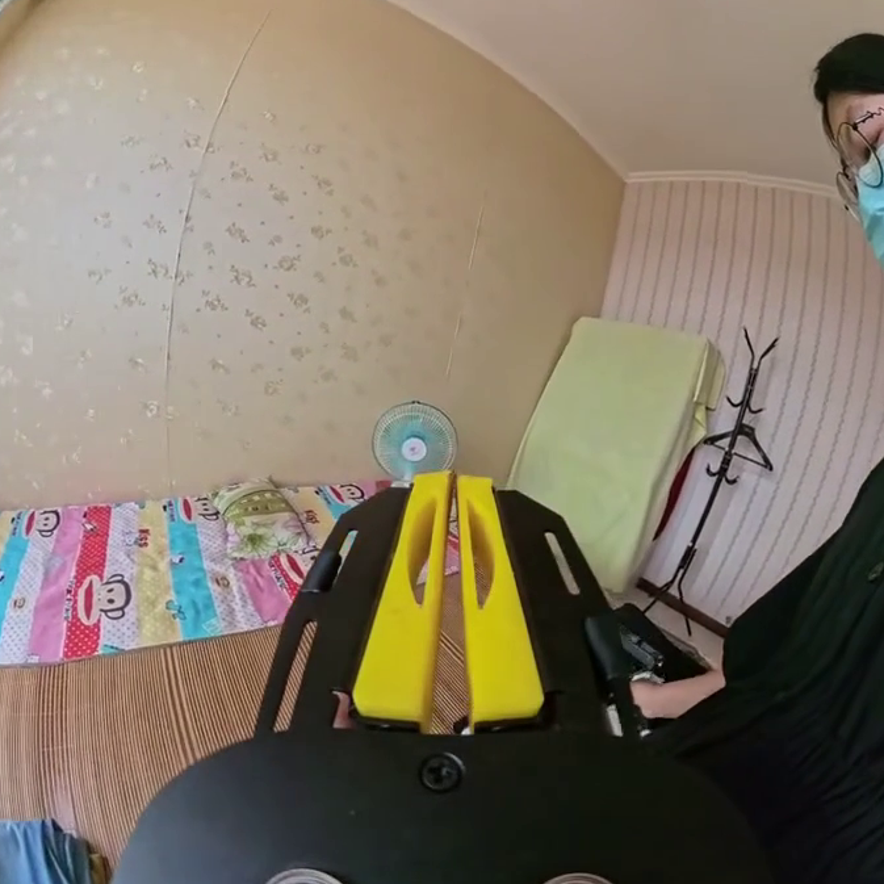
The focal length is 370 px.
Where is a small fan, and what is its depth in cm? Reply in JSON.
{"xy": [411, 439], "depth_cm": 180.3}
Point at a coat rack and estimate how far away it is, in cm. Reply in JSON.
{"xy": [740, 430], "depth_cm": 208.4}
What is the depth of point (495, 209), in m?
1.93
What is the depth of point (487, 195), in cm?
185.4
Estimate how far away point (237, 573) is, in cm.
114.2
